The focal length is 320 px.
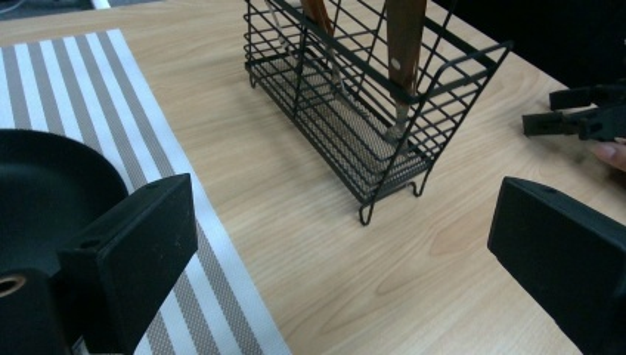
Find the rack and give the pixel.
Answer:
[355,95]

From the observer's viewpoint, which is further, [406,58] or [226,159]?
[226,159]

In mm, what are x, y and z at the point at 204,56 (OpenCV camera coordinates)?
(-128, -142, 377)

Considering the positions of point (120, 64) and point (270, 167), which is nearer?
point (270, 167)

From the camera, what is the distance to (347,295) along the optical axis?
0.228 m

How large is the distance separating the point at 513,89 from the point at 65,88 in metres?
0.520

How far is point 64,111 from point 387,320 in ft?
1.101

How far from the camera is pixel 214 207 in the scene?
0.257 metres

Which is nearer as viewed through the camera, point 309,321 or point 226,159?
point 309,321

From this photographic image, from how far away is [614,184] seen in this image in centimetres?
33.0

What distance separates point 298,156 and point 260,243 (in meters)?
0.095

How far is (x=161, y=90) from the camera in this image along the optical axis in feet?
1.090

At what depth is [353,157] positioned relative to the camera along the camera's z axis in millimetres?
307

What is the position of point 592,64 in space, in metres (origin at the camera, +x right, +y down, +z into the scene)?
(0.891, -0.361, 1.015)

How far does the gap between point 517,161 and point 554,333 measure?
0.562 feet

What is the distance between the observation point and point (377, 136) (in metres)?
0.327

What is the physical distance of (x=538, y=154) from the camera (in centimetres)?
34.4

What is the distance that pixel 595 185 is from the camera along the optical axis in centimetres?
32.5
